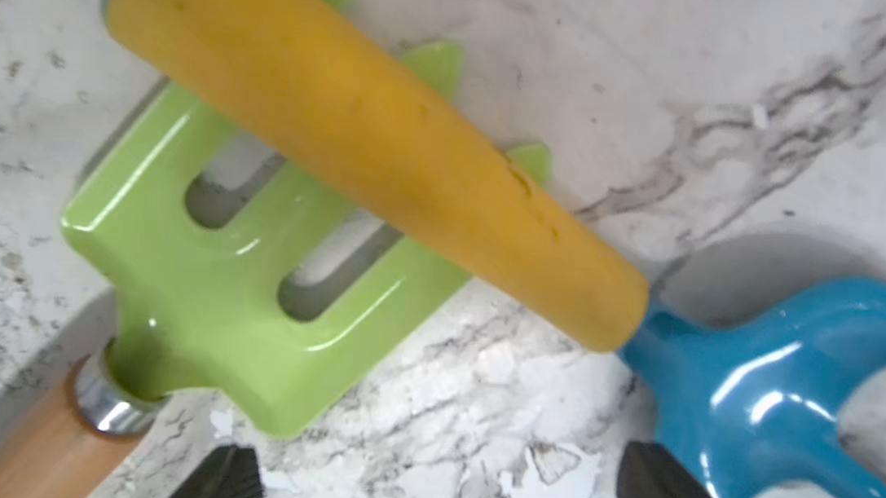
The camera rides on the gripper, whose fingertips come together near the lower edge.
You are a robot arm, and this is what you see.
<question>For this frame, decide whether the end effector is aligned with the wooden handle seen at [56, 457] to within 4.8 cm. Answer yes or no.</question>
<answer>No.</answer>
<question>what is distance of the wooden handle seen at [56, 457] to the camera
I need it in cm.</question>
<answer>About 11.7 cm.</answer>
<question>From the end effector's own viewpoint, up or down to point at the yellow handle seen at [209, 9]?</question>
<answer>Up.</answer>
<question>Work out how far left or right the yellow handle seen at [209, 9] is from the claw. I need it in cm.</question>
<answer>3.2 cm left.</answer>
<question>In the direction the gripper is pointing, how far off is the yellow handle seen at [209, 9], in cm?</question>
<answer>About 1.8 cm.</answer>
